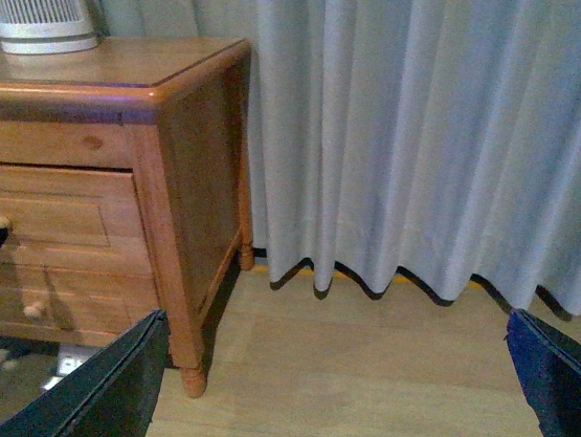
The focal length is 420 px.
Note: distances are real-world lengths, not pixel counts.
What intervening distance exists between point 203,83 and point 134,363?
504 mm

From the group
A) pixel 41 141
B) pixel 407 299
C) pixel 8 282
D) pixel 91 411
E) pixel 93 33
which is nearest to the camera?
pixel 91 411

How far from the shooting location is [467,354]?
0.78 metres

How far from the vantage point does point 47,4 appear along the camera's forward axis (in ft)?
2.01

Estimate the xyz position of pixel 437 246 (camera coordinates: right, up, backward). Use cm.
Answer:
(30.6, -5.9, -86.0)

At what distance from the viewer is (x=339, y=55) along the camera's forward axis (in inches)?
26.50

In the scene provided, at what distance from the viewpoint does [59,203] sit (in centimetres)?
50.8

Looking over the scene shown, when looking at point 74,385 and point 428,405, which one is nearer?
point 74,385

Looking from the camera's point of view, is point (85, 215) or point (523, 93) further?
point (523, 93)

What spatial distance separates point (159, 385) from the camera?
96 millimetres

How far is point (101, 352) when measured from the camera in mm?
83

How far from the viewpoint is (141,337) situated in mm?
88

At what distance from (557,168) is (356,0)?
0.44m

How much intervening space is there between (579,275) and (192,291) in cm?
73.6

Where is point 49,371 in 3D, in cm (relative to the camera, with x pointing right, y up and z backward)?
(-43.3, -27.5, -74.7)

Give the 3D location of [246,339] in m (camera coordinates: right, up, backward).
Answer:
(-0.087, -0.239, -0.822)

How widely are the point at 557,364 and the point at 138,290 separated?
55.3 cm

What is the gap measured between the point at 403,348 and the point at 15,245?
2.190 ft

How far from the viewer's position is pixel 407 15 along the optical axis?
66.8cm

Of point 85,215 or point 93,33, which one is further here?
point 93,33

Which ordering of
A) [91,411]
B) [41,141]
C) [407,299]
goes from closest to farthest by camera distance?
1. [91,411]
2. [41,141]
3. [407,299]

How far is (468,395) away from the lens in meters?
0.70

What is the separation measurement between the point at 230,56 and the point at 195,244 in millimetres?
285
